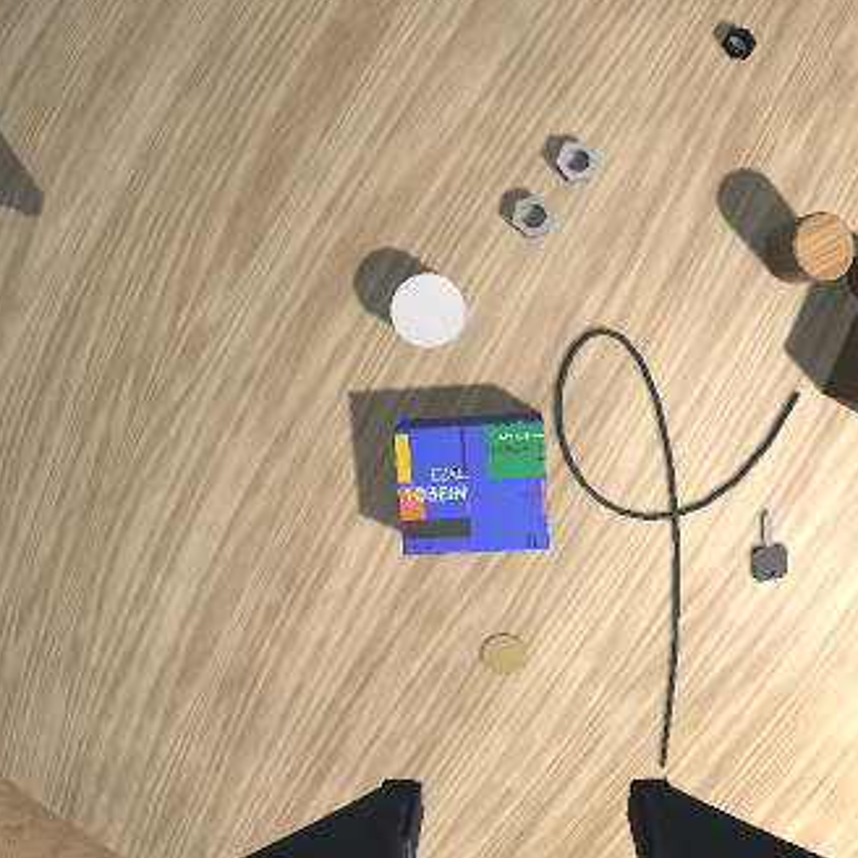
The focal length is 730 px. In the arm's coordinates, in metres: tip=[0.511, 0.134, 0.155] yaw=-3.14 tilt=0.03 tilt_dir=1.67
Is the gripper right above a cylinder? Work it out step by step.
Cylinder: pixel (809, 249)
Where the gripper would land: (514, 500)
Offset right in the image ≈ 0.140 m
Offset up in the image ≈ 0.123 m
Image right, in the arm's axes = (cos(yaw), sin(yaw)) = (cos(-3.14), sin(-3.14)) = (-1.000, -0.002)
Image up, in the arm's axes = (-sin(yaw), cos(yaw)) = (0.002, -1.000)
Move = offset right × image right + offset up × image up = 0.140 × (-1.000, -0.002) + 0.123 × (0.002, -1.000) = (-0.140, -0.123) m
Target = tip + move = (0.511, 0.134) + (-0.140, -0.123) = (0.371, 0.011) m
Length of the move = √((-0.140)² + (-0.123)²) = 0.186 m
Lined up (within 0.02 m)? 0.186 ≥ 0.02, so no
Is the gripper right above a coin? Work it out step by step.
Coin: pixel (503, 655)
Where the gripper would land: (514, 500)
Offset right in the image ≈ -0.006 m
Offset up in the image ≈ -0.099 m
Image right, in the arm's axes = (cos(yaw), sin(yaw)) = (cos(-3.14), sin(-3.14)) = (-1.000, -0.002)
Image up, in the arm's axes = (-sin(yaw), cos(yaw)) = (0.002, -1.000)
Move = offset right × image right + offset up × image up = -0.006 × (-1.000, -0.002) + (-0.099) × (0.002, -1.000) = (0.006, 0.099) m
Target = tip + move = (0.511, 0.134) + (0.006, 0.099) = (0.517, 0.233) m
Length of the move = √(0.006² + 0.099²) = 0.099 m
Lined up (within 0.02 m)? 0.099 ≥ 0.02, so no
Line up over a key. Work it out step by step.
Key: pixel (770, 555)
Where the gripper would land: (514, 500)
Offset right in the image ≈ 0.144 m
Offset up in the image ≈ -0.041 m
Image right, in the arm's axes = (cos(yaw), sin(yaw)) = (cos(-3.14), sin(-3.14)) = (-1.000, -0.002)
Image up, in the arm's axes = (-sin(yaw), cos(yaw)) = (0.002, -1.000)
Move = offset right × image right + offset up × image up = 0.144 × (-1.000, -0.002) + (-0.041) × (0.002, -1.000) = (-0.144, 0.041) m
Target = tip + move = (0.511, 0.134) + (-0.144, 0.041) = (0.367, 0.175) m
Length of the move = √((-0.144)² + 0.041²) = 0.150 m
Lined up before moving (within 0.02 m)? 0.150 ≥ 0.02, so no
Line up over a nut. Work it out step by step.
Nut: pixel (532, 202)
Where the gripper would land: (514, 500)
Offset right in the image ≈ 0.008 m
Offset up in the image ≈ 0.145 m
Image right, in the arm's axes = (cos(yaw), sin(yaw)) = (cos(-3.14), sin(-3.14)) = (-1.000, -0.002)
Image up, in the arm's axes = (-sin(yaw), cos(yaw)) = (0.002, -1.000)
Move = offset right × image right + offset up × image up = 0.008 × (-1.000, -0.002) + 0.145 × (0.002, -1.000) = (-0.008, -0.145) m
Target = tip + move = (0.511, 0.134) + (-0.008, -0.145) = (0.503, -0.011) m
Length of the move = √((-0.008)² + (-0.145)²) = 0.145 m
Lined up before moving (within 0.02 m)? 0.145 ≥ 0.02, so no
